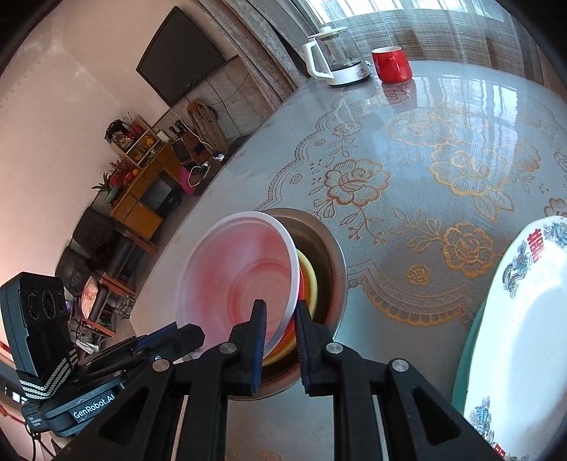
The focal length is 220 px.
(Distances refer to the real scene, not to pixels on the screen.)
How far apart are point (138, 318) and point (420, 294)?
0.456 meters

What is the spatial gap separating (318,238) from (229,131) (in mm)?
1804

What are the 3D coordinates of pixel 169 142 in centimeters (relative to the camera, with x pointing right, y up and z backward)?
(-131.9, 126.7, -215.3)

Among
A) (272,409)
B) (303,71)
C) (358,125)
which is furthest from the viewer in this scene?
(303,71)

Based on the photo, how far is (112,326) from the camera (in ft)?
6.934

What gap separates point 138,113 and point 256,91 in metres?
2.000

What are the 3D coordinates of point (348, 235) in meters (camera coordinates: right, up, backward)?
(0.072, 0.012, -0.217)

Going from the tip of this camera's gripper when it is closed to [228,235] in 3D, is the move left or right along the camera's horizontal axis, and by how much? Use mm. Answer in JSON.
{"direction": "left", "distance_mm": 44}

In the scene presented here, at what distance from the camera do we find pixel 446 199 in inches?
6.88

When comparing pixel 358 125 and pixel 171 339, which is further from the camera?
pixel 358 125

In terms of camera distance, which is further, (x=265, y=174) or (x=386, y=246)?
(x=265, y=174)

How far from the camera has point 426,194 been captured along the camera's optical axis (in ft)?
0.625

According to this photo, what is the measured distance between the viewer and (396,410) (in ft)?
0.152

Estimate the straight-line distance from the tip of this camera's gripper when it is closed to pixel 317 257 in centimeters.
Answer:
5.5

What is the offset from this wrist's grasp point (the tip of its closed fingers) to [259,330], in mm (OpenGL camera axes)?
(-10, -1, 36)

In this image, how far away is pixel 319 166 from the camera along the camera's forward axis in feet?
0.995

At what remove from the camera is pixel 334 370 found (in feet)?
0.233

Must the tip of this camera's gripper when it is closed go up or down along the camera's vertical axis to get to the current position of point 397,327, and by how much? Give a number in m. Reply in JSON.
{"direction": "down", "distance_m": 0.027}

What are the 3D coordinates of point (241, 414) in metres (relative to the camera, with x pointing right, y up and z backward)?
(-0.038, -0.165, -0.167)

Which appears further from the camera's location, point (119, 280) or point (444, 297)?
point (119, 280)

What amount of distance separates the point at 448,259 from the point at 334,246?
0.359 feet

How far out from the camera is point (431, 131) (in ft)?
0.748

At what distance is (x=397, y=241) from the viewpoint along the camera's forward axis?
186 mm

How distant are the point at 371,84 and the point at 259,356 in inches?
23.14

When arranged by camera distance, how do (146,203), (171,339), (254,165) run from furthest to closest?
(146,203), (254,165), (171,339)

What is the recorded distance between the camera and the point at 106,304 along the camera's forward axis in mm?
2104

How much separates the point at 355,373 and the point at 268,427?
153 millimetres
